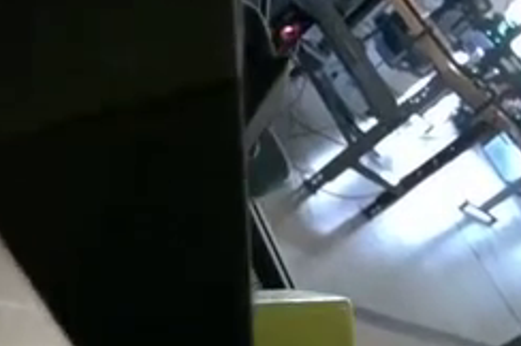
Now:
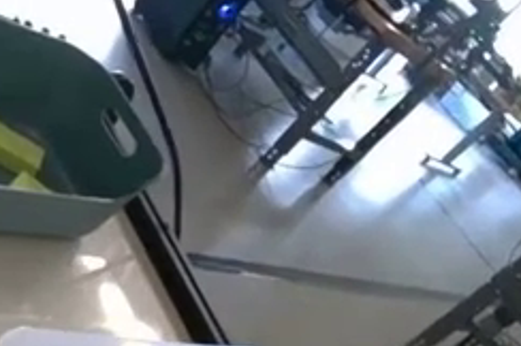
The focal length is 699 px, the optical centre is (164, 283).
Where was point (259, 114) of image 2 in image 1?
[306, 138]
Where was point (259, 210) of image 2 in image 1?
[299, 233]
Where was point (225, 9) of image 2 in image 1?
[287, 30]
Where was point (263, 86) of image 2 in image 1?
[315, 111]
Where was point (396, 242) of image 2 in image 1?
[426, 282]
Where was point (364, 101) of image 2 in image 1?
[407, 138]
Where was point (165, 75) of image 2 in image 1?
hidden
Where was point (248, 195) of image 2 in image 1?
[289, 217]
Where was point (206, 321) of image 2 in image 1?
hidden
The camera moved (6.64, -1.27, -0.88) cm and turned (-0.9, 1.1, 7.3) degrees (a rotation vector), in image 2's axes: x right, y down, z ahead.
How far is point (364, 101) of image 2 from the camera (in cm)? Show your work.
Match in image 1: (407, 138)
Lens distortion: small
Corrected for the turn = (407, 138) rotated by (0.9, -1.1, -7.3) degrees = (372, 99)
Shift in x = 372 - 364 = 8 px, too small to triangulate
Estimated depth ≈ 379.7 cm
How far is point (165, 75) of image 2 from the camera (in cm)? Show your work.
Match in image 1: hidden, so can't triangulate
Estimated depth ≈ 321.0 cm
